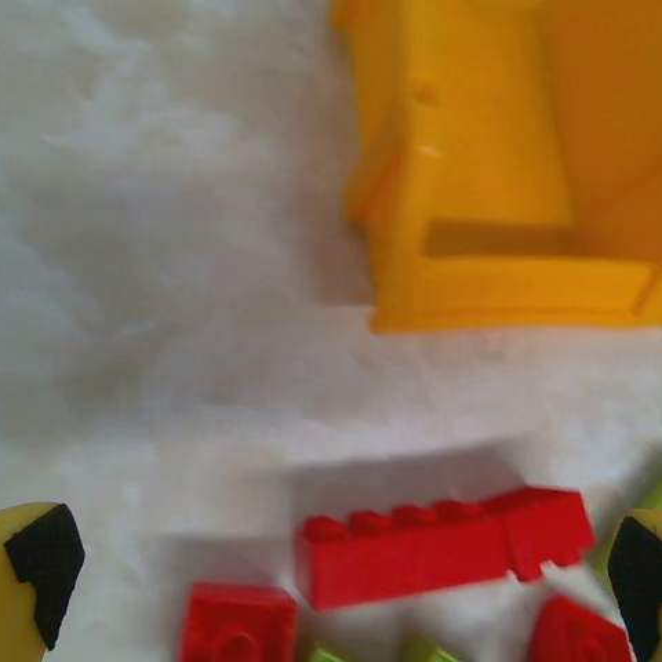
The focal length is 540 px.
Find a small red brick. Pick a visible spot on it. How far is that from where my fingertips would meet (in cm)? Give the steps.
Where the fingertips would meet: at (343, 533), depth ≈ 9.4 cm
Small red brick: at (239, 628), depth ≈ 15.8 cm
Forward = object depth - fingertip depth = 15.8 - 9.4 = 6.4 cm
Right of the fingertips ≈ -3.0 cm
Down from the fingertips ≈ 5.1 cm
Distance = sqrt(forward^2 + right^2 + down^2) = sqrt(6.4^2 + (-3.0)^2 + 5.1^2) = 8.7 cm
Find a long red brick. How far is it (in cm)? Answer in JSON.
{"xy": [417, 553], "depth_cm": 16.6}
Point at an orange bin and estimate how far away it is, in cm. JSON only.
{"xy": [527, 290], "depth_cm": 19.0}
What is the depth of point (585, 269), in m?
0.191
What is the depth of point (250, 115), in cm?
22.0
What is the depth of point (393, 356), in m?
0.213
